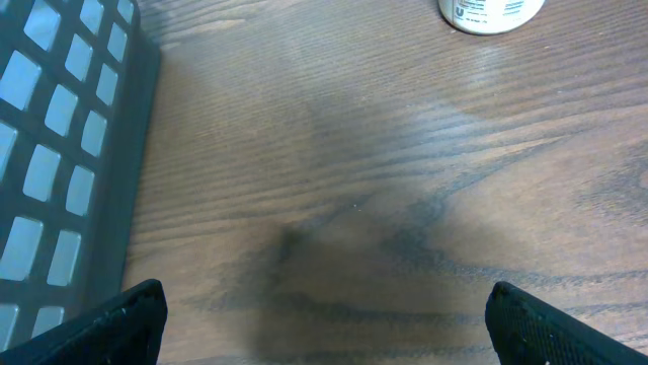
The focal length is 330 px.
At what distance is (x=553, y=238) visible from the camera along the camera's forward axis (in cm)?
16.5

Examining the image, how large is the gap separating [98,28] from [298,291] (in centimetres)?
19.8

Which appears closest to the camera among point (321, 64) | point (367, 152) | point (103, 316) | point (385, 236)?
point (103, 316)

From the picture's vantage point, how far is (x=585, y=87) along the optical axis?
0.623 ft

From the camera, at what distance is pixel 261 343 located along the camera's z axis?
177 millimetres

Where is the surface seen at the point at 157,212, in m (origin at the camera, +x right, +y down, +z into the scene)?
(-0.114, 0.020, 0.221)

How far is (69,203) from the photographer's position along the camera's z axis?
170mm

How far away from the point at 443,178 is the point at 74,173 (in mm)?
204

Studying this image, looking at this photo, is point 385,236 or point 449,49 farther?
point 449,49

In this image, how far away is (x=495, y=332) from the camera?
91 millimetres

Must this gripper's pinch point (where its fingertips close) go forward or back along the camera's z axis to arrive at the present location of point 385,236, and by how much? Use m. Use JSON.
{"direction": "forward", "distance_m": 0.088}

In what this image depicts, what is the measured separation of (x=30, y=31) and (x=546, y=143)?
279mm

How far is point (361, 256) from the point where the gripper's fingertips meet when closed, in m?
0.090

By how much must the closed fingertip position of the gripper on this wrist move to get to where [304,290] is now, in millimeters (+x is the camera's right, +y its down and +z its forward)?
(-11, 26, 87)

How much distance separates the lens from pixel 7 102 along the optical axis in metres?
0.142

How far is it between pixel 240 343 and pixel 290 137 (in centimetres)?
12.7

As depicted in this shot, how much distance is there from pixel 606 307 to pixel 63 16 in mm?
309

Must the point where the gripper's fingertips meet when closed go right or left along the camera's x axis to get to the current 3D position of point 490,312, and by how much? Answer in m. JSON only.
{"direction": "right", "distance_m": 0.048}

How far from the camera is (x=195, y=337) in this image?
0.185m

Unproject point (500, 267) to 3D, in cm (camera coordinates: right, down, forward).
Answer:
(8.8, 4.2, 16.5)

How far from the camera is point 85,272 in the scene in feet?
0.570

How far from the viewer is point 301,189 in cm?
20.5

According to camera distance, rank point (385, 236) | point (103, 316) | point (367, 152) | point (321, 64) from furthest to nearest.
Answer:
point (321, 64) → point (367, 152) → point (385, 236) → point (103, 316)

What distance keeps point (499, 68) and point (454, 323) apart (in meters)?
0.156

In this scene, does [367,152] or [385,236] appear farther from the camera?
[367,152]

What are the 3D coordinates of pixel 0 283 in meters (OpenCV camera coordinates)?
(-0.131, 0.040, 0.131)

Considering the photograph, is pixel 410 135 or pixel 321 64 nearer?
pixel 410 135
